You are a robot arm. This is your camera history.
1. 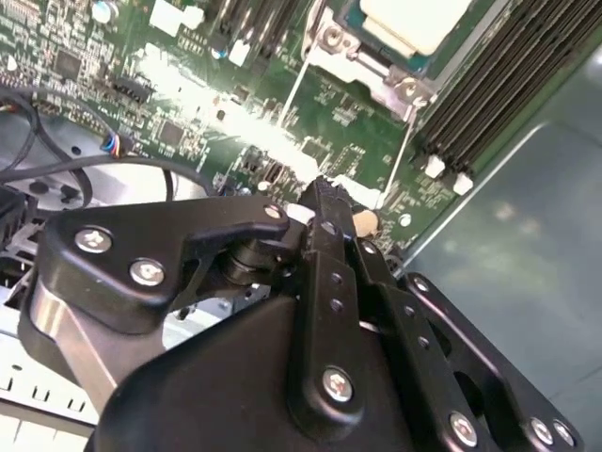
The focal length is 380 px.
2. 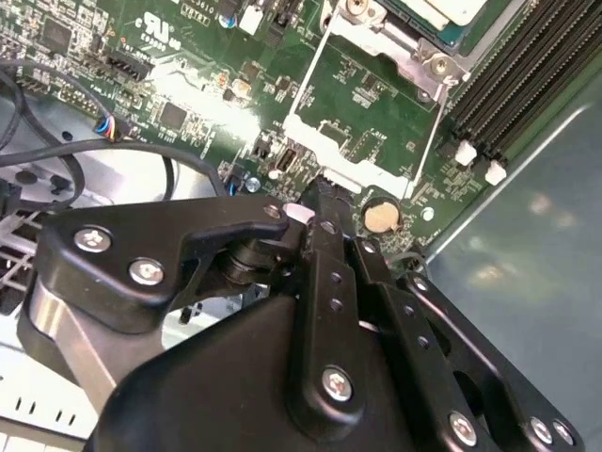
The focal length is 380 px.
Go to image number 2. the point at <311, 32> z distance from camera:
0.164 meters
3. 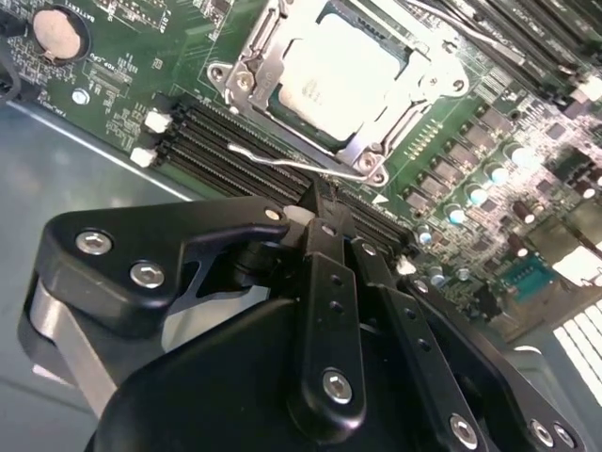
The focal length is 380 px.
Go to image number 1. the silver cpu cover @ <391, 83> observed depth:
0.184 meters
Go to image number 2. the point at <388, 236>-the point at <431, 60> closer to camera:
The point at <431, 60>
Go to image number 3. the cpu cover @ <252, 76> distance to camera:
0.165 meters
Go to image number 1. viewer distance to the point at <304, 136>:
0.206 meters
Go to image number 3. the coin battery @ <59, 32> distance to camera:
0.159 meters
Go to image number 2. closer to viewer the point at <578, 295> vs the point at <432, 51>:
The point at <432, 51>
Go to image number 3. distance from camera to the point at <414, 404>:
0.070 meters
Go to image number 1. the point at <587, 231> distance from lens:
0.146 meters
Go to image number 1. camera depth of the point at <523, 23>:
0.174 meters
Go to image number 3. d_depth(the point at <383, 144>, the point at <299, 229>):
0.058 meters
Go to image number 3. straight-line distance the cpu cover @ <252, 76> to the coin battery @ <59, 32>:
0.085 meters
